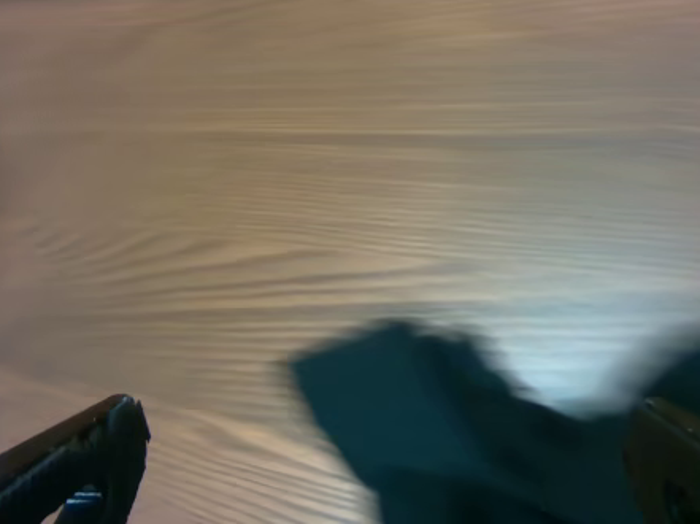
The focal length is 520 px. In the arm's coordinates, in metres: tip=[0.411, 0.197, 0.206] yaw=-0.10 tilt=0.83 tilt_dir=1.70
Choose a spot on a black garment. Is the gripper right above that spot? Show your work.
Black garment: at (469, 454)
Going straight down, the gripper lands at: (475, 436)
Gap right in the picture ≈ -0.004 m
Gap up in the picture ≈ -0.009 m
Picture right, in the arm's axes = (cos(yaw), sin(yaw)) = (cos(-0.10), sin(-0.10)) = (0.995, -0.100)
Picture up, in the arm's axes = (-sin(yaw), cos(yaw)) = (0.100, 0.995)
Move = gap right × picture right + gap up × picture up = -0.004 × (0.995, -0.100) + (-0.009) × (0.100, 0.995) = (-0.005, -0.009) m
Target = tip + move = (0.411, 0.197) + (-0.005, -0.009) = (0.406, 0.188) m
Length of the move = √((-0.005)² + (-0.009)²) = 0.010 m
Lined up (within 0.02 m)? 0.010 < 0.02, so yes
